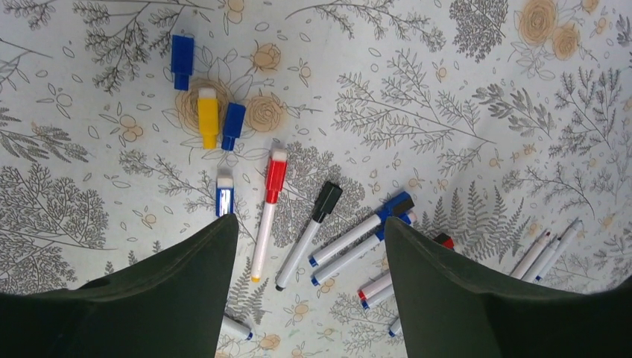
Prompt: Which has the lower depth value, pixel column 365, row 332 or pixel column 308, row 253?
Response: pixel column 308, row 253

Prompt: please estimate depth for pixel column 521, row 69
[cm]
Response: 28.7 centimetres

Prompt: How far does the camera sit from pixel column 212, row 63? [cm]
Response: 21.8 centimetres

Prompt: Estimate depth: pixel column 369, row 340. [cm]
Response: 33.7 centimetres

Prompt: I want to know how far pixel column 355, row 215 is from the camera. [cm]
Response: 28.5 centimetres

